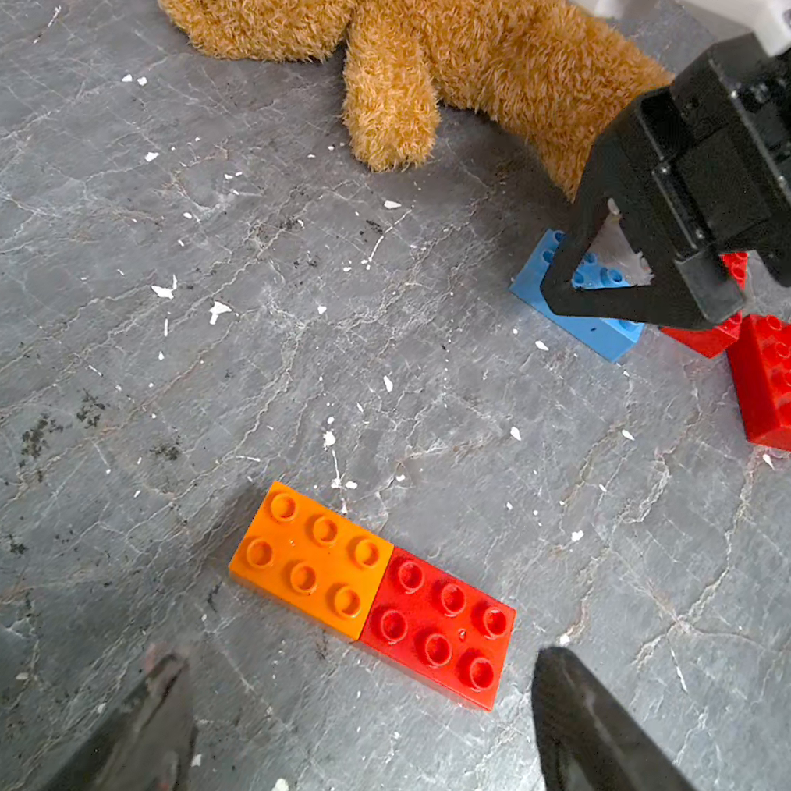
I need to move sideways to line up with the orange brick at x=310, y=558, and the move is 2 centimeters left.
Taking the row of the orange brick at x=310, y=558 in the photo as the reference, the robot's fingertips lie below it.
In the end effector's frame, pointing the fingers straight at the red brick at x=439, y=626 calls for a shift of 2 centimeters right and 6 centimeters down.
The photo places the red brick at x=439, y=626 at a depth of 18 centimeters.
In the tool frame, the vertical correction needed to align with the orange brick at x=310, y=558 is 4 centimeters down.
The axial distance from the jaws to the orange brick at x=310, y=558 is 7 centimeters.
